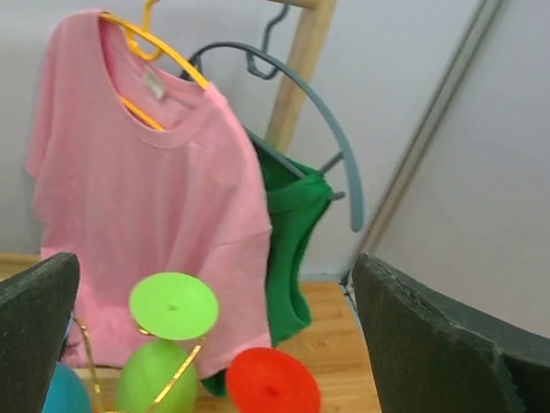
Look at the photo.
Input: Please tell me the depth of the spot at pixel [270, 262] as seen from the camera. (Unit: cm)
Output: 51.5 cm
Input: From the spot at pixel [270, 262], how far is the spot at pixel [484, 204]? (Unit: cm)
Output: 37.6 cm
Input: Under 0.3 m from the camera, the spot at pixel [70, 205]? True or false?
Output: false
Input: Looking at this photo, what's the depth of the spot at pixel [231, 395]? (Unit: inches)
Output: 13.3 in
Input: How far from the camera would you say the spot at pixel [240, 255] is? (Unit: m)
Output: 0.457 m
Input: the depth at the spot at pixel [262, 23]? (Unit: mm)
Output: 655 mm
